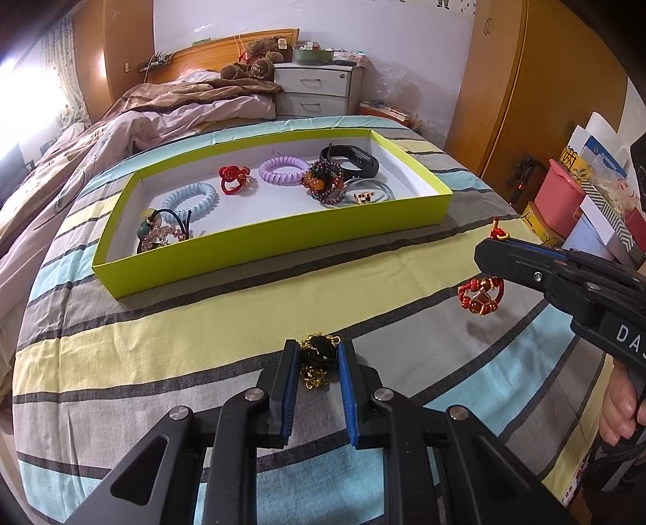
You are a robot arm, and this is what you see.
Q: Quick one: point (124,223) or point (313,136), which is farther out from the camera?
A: point (313,136)
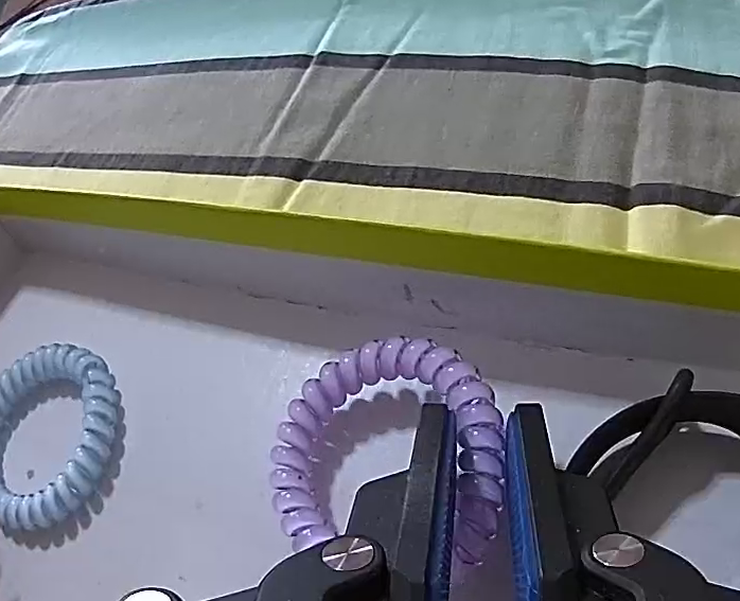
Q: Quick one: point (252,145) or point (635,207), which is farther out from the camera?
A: point (252,145)
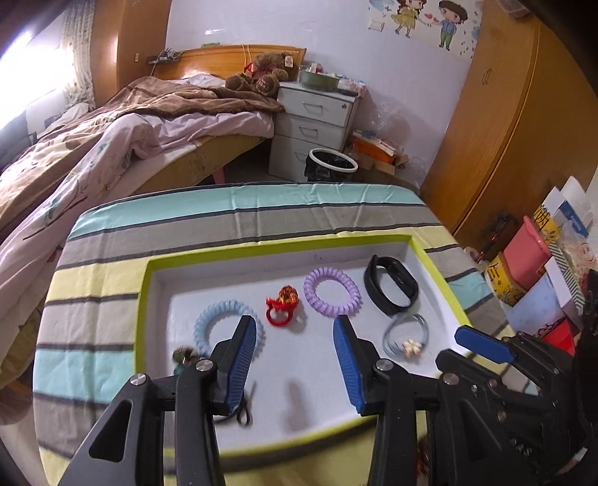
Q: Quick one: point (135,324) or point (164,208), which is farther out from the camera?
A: point (164,208)
